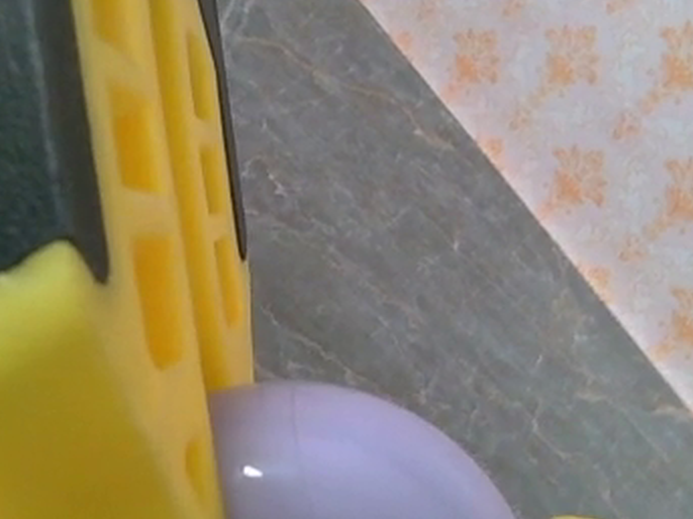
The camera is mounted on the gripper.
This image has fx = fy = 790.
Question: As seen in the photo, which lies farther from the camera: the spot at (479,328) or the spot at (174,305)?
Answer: The spot at (479,328) is further away.

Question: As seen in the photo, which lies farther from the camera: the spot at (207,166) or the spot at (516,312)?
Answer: The spot at (516,312) is further away.

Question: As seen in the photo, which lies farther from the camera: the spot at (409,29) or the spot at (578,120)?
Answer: The spot at (409,29) is further away.

